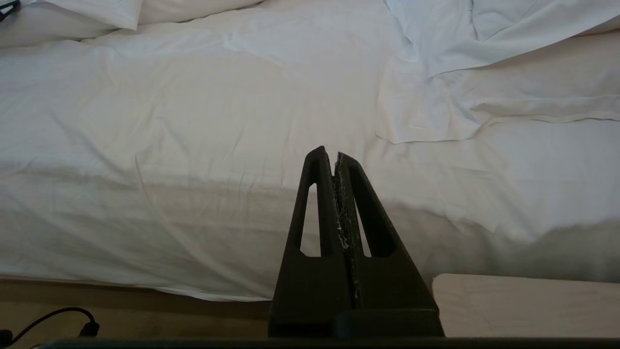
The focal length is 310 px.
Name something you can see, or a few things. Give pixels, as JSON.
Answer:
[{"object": "black cable", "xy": [72, 309]}]

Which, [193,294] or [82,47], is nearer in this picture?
[193,294]

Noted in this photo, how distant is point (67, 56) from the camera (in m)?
0.540

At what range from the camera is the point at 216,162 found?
36.1cm

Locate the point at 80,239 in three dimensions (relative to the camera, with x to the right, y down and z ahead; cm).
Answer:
(-30.4, 8.6, 41.4)

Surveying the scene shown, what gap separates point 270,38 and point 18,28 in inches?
16.89

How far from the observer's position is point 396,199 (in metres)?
0.337

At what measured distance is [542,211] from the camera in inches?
12.75

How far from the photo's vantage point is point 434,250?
1.161 feet

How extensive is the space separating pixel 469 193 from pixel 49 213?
506 millimetres

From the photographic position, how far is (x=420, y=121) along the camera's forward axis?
0.377m

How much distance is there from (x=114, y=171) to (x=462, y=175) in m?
0.398

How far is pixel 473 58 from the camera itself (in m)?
0.369

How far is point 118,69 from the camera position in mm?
505

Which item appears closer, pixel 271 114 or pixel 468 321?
pixel 468 321

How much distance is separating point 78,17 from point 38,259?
0.428 m

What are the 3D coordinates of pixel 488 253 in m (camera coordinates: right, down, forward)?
(0.197, 0.086, 0.342)
